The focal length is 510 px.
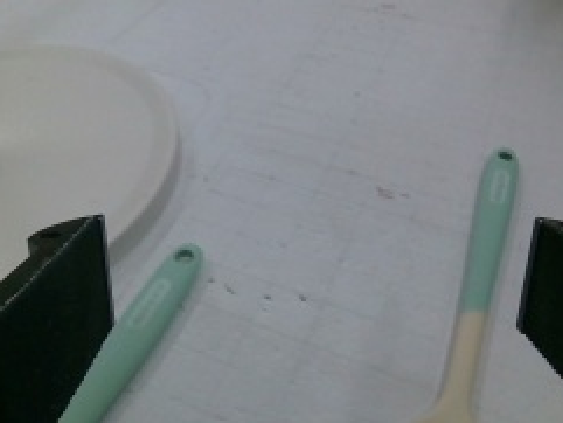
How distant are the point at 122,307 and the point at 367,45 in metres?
0.243

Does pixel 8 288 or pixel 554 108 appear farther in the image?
pixel 554 108

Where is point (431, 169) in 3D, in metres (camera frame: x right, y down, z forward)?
(0.077, -0.022, 0.264)

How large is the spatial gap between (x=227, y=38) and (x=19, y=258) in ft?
0.709

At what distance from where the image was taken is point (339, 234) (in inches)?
9.17

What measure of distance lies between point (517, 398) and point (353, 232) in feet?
0.304

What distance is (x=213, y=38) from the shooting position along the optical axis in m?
0.355

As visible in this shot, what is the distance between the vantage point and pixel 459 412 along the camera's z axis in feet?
0.557

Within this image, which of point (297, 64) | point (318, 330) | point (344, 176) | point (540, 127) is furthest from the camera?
point (297, 64)

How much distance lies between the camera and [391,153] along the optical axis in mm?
272

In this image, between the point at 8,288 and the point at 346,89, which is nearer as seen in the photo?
the point at 8,288

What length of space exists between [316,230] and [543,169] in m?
0.126

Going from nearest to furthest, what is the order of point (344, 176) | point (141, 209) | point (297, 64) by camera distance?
point (141, 209) < point (344, 176) < point (297, 64)

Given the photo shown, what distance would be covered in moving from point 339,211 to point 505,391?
103mm

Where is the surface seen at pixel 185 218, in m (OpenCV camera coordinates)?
(-0.045, 0.003, 0.239)

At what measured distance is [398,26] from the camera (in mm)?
368

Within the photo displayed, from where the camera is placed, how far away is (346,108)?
0.983 feet

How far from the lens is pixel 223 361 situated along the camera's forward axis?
19.0 cm

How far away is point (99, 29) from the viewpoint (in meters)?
0.364

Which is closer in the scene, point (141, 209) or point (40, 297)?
point (40, 297)

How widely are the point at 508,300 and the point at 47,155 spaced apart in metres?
0.224

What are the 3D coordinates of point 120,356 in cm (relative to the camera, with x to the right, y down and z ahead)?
(-5.9, 5.3, 18.3)

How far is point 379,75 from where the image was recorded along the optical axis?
0.323m
